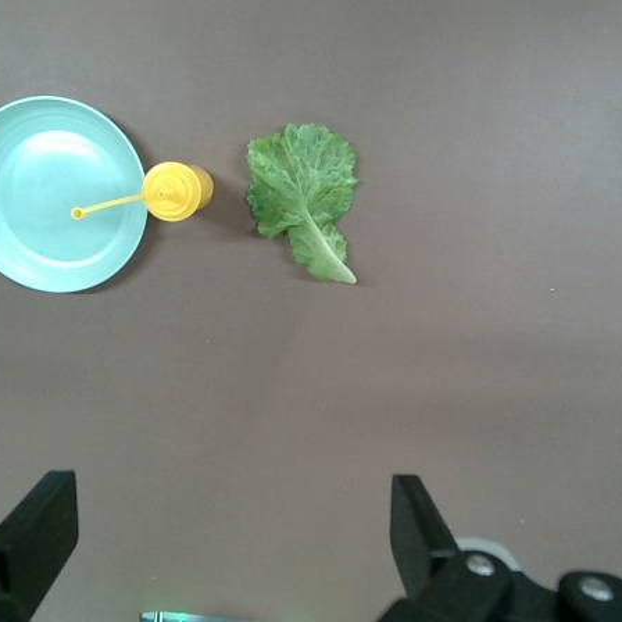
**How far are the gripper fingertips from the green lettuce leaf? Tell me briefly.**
Roughly 41.9 centimetres.

